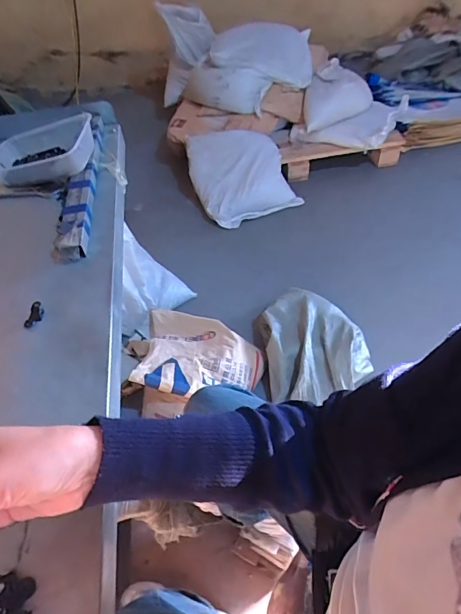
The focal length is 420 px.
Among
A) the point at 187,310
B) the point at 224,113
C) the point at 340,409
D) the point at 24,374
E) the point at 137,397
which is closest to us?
the point at 340,409

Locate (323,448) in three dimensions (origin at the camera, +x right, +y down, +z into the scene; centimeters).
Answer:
(7.4, 11.1, 33.1)

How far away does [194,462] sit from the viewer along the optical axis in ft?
0.942

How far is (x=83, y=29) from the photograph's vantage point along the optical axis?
2308 millimetres

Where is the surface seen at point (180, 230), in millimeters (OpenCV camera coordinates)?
(-220, -342, 1864)

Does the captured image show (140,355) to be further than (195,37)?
No

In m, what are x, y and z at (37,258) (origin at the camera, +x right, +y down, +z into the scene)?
(-0.239, -0.061, 0.521)

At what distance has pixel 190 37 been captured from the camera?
77.87 inches

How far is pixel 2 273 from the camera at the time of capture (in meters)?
0.505

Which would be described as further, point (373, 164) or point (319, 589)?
point (373, 164)

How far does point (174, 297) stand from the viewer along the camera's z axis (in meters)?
1.518

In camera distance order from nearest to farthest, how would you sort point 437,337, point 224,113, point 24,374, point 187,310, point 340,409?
point 340,409
point 24,374
point 187,310
point 224,113
point 437,337

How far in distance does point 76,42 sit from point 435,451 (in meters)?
2.774

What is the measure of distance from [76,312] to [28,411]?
11.1 cm

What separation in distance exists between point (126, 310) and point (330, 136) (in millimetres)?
1284

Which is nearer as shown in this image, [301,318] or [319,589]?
[319,589]

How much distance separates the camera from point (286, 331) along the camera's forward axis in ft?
4.435

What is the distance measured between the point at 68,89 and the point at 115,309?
2545 mm

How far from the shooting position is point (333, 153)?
1.990m

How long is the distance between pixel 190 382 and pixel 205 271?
0.810 meters

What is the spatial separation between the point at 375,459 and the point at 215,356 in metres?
0.973

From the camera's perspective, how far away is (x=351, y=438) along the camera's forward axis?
1.026ft

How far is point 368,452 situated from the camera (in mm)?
301
